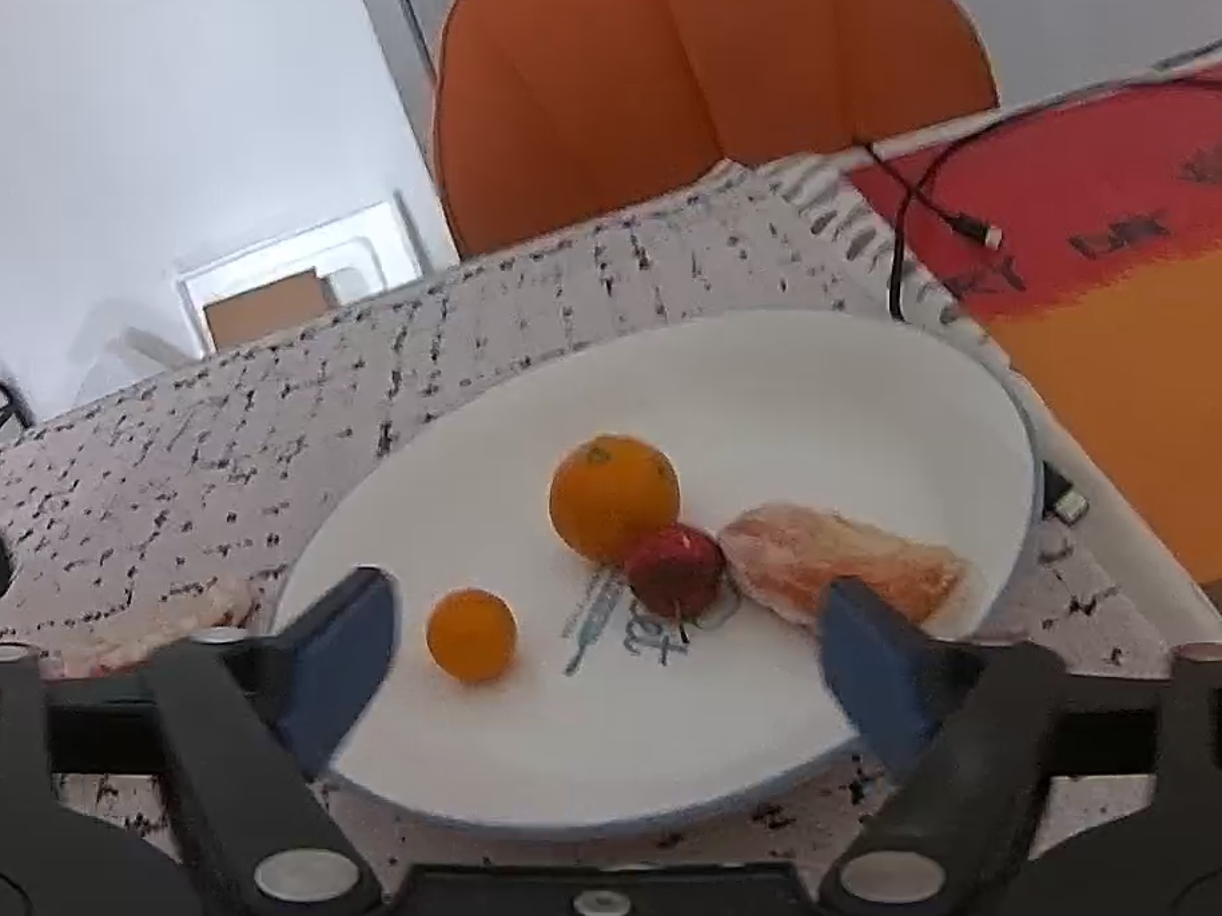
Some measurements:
Before I do anything, I need to know how wide the red fruit @ (x=676, y=566) is.
Answer: 1.0 in
Estimate depth: the white plate @ (x=950, y=406).
Answer: 10.1 in
Let me know the depth of the red fruit @ (x=676, y=566).
Answer: 9.7 in
Measure how far the red fruit @ (x=676, y=566) and the white plate @ (x=950, y=406) are from each other.
Answer: 3.3 in
